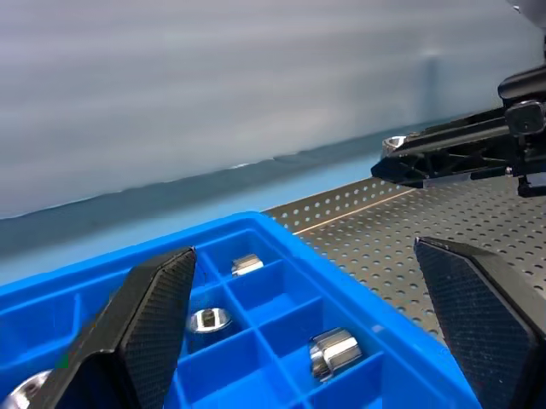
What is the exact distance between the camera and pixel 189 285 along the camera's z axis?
0.327 ft

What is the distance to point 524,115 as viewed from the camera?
151 mm

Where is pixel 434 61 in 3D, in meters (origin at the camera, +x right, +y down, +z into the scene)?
(0.361, -0.328, 0.744)

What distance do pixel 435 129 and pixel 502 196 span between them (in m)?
0.304

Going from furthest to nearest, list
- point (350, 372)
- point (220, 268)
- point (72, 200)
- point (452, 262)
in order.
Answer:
point (72, 200)
point (220, 268)
point (350, 372)
point (452, 262)

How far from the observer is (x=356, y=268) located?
0.322 metres

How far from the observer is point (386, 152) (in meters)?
0.215

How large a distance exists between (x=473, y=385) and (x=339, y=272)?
14.5 cm

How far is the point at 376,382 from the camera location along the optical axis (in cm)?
18.4

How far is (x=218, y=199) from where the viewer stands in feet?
1.684

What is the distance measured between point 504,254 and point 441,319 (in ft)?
0.947

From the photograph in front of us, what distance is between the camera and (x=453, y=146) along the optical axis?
0.182 metres

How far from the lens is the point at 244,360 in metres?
0.209

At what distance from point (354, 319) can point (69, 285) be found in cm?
21.2

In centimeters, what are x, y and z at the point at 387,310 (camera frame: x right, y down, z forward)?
(6.3, 5.6, 18.4)

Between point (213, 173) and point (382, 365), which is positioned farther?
point (213, 173)

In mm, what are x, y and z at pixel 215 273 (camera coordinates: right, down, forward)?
(-45, 52, 265)

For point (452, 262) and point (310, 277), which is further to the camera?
point (310, 277)

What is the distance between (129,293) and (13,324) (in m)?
0.235

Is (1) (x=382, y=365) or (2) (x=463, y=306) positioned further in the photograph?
(1) (x=382, y=365)

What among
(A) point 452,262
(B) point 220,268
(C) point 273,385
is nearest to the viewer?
(A) point 452,262

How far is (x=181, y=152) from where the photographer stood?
1.987 feet

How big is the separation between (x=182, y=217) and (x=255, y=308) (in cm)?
23.6
